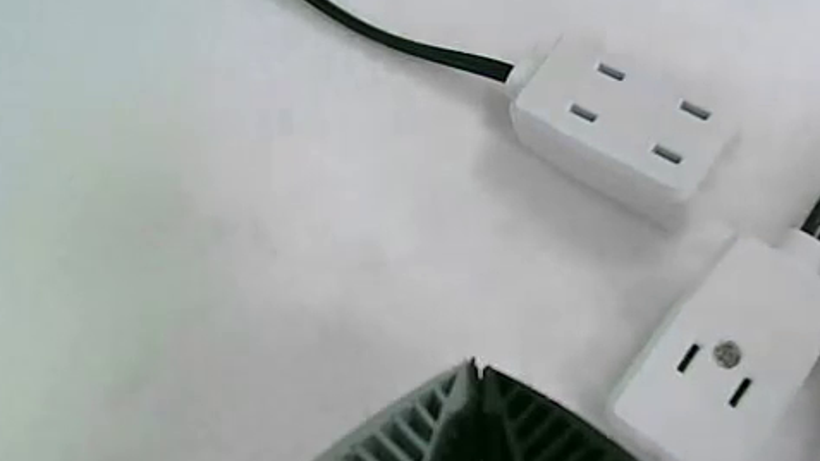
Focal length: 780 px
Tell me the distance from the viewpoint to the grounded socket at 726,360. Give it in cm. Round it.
14
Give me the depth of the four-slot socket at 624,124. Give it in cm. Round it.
16
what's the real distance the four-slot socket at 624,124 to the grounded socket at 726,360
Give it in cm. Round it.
5
